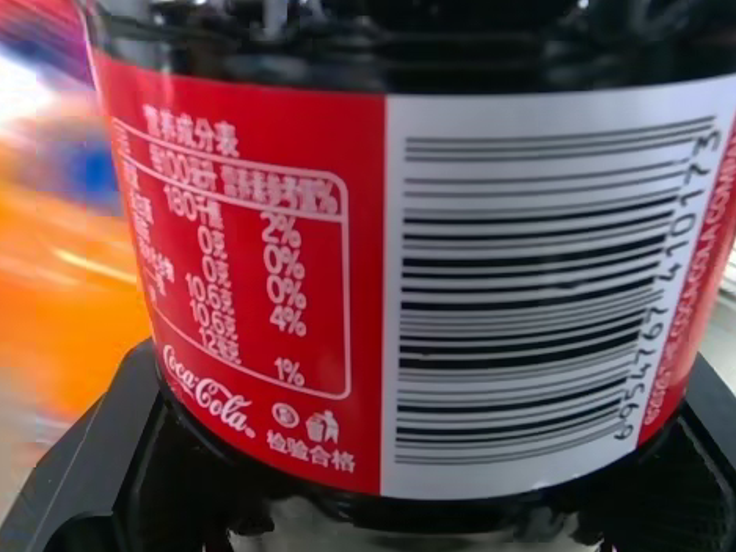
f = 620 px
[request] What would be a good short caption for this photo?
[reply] Close-up of a Coca-Cola bottle label
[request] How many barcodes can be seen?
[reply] Just one
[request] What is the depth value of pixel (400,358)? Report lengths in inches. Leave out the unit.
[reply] 2.0
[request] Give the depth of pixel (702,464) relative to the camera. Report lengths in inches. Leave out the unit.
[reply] 2.5
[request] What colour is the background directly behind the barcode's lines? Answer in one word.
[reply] White
